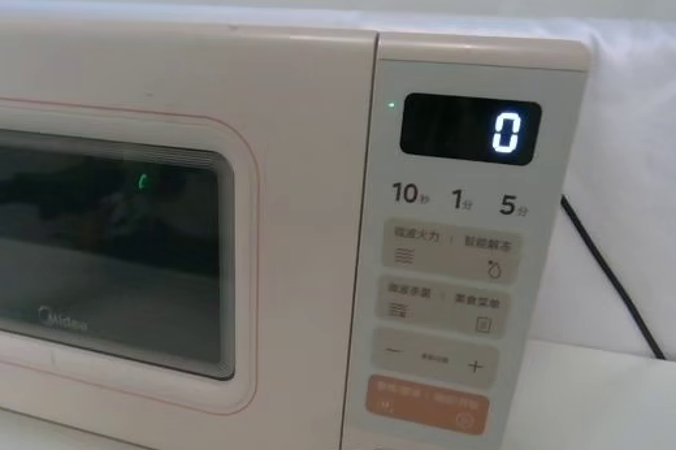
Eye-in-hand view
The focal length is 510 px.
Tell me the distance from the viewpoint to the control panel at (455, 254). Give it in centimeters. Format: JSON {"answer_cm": 22.0}
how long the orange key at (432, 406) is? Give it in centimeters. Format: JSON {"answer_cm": 5.8}
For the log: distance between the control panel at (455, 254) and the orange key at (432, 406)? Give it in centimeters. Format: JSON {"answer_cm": 7.8}
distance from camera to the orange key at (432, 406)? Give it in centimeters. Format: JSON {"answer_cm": 24.9}
